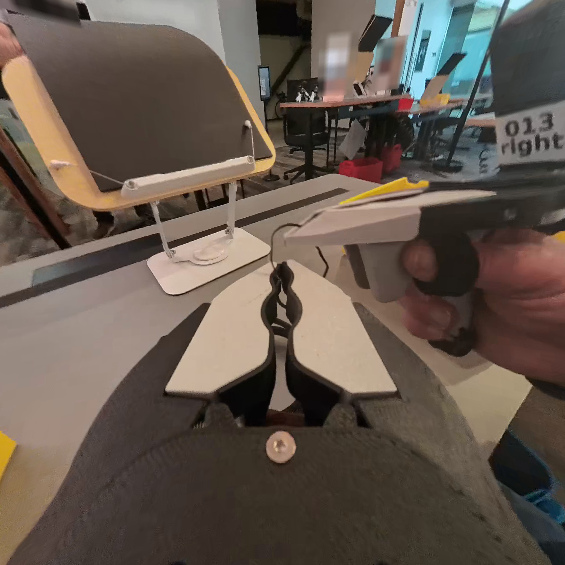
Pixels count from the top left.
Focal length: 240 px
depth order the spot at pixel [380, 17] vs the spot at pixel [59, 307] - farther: the spot at pixel [380, 17]
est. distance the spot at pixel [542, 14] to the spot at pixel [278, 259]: 402 millimetres
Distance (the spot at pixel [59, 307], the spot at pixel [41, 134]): 262 millimetres
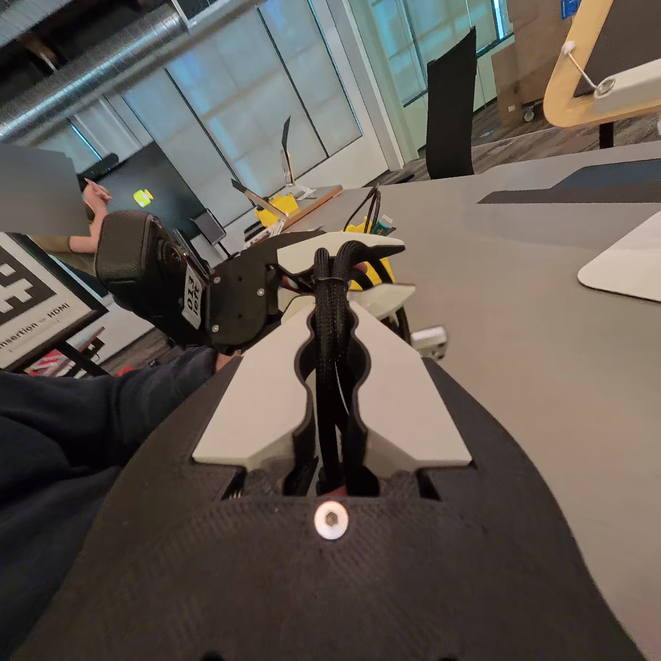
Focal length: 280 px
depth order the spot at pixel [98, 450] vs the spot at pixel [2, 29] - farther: the spot at pixel [2, 29]
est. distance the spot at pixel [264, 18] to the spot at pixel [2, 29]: 3205 millimetres
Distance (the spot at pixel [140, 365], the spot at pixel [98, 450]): 4058 millimetres
